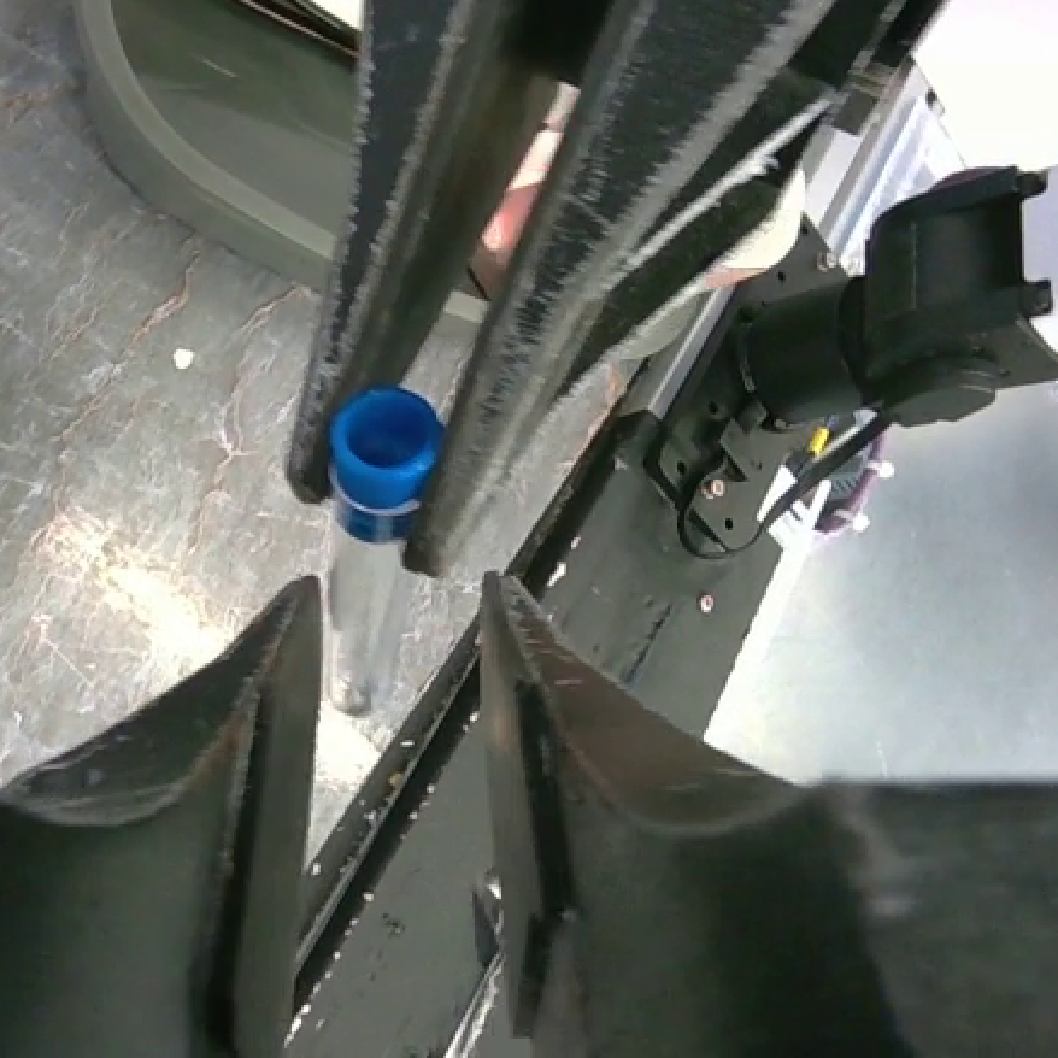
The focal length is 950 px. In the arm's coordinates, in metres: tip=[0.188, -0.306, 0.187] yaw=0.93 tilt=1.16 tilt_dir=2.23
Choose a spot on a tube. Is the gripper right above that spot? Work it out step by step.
Tube: at (389, 451)
Where the gripper would land: (109, 639)
Error right in the image ≈ -0.021 m (measured parallel to the ground, though from here the point appears right of the landing spot)
Error up in the image ≈ 0.014 m
Image right, in the arm's axes = (cos(yaw), sin(yaw)) = (cos(0.93), sin(0.93)) = (0.598, 0.802)
Image up, in the arm's axes = (-sin(yaw), cos(yaw)) = (-0.802, 0.598)
Move = error right × image right + error up × image up = -0.021 × (0.598, 0.802) + 0.014 × (-0.802, 0.598) = (-0.024, -0.008) m
New position = tip + move = (0.188, -0.306) + (-0.024, -0.008) = (0.164, -0.314) m
Distance to move = √((-0.024)² + (-0.008)²) = 0.025 m
Lined up (within 0.02 m)? 0.025 ≥ 0.02, so no
